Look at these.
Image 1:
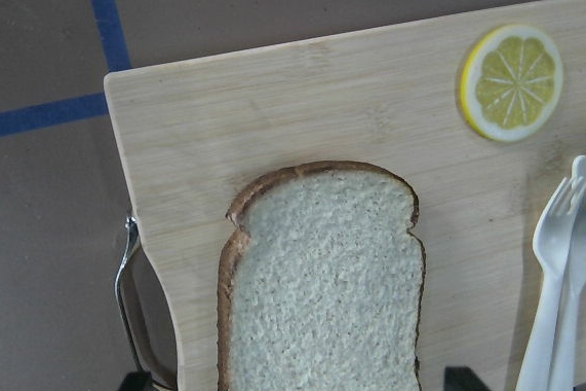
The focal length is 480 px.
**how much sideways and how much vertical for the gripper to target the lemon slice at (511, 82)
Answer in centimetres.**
right by 11.6, up by 11.1

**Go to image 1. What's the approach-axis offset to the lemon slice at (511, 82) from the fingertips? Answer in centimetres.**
9.4

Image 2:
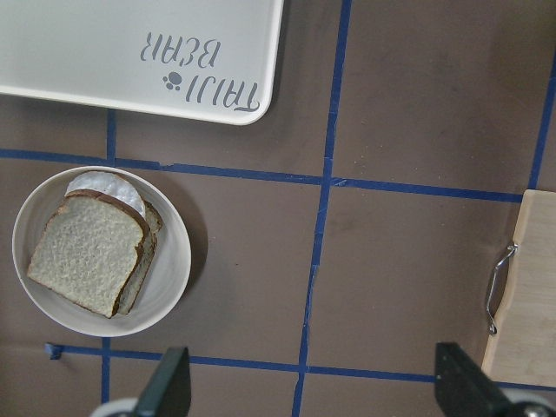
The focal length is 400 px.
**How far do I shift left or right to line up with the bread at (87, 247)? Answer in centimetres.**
left by 21.8

